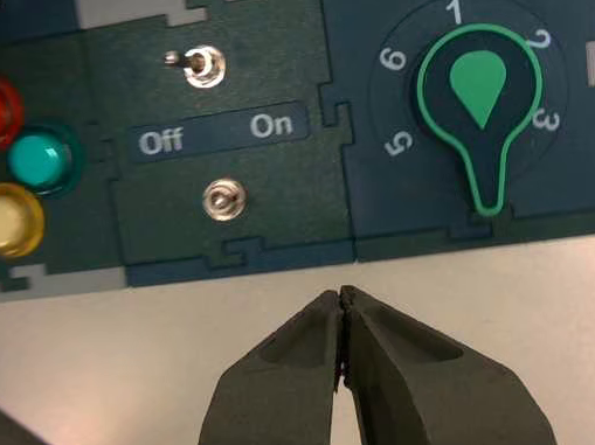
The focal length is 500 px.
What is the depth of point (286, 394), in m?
0.077
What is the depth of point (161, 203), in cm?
20.6
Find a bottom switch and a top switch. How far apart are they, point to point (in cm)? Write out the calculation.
Bottom switch: at (221, 201), depth ≈ 20.2 cm
Top switch: at (200, 65), depth ≈ 19.5 cm
Offset across the image ≈ 5.4 cm
Depth offset = 20.2 - 19.5 = 0.7 cm
Straight-line distance = sqrt(offset across the image^2 + depth offset^2) = sqrt(5.4^2 + 0.7^2) = 5.4 cm
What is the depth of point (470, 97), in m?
0.166
